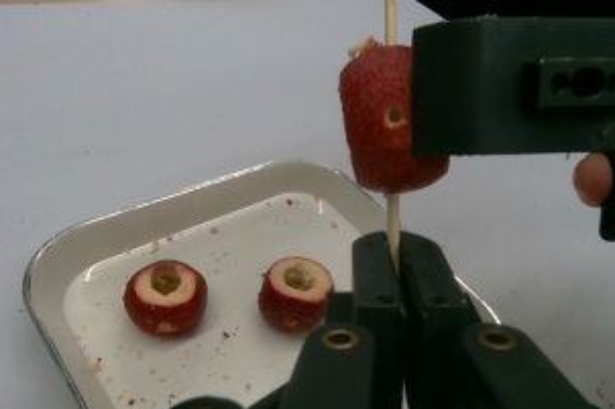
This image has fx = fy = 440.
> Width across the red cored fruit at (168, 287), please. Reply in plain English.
The red cored fruit at (168, 287) measures 29 mm across.
